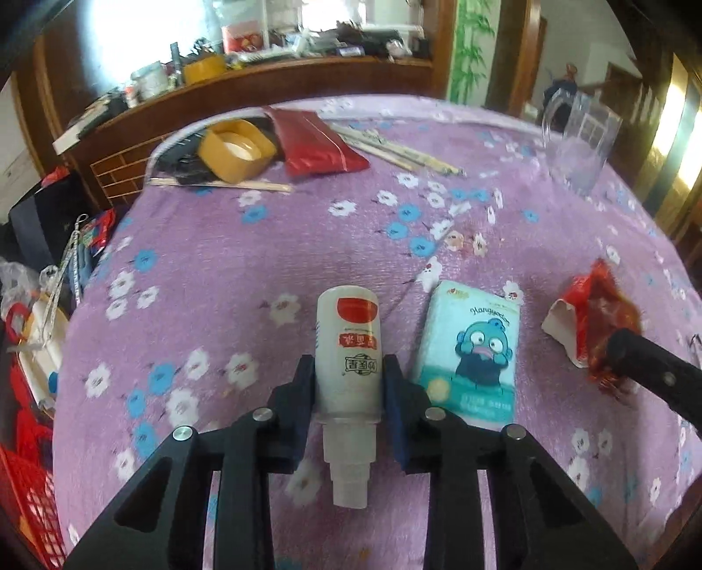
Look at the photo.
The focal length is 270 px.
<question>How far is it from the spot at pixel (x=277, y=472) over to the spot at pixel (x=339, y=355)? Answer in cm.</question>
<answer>5.3 centimetres.</answer>
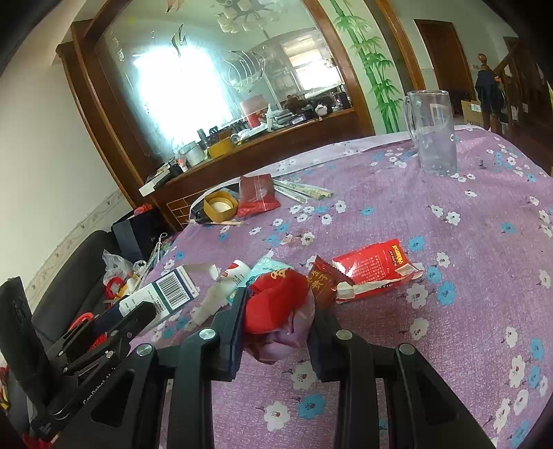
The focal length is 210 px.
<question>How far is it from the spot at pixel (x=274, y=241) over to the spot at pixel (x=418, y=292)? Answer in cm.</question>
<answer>21.9 centimetres.</answer>
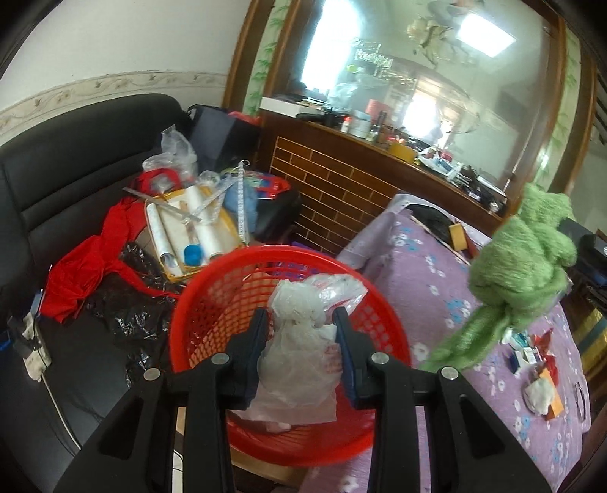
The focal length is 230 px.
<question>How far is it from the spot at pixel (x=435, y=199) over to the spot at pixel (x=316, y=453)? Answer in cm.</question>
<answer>91.9 centimetres.</answer>
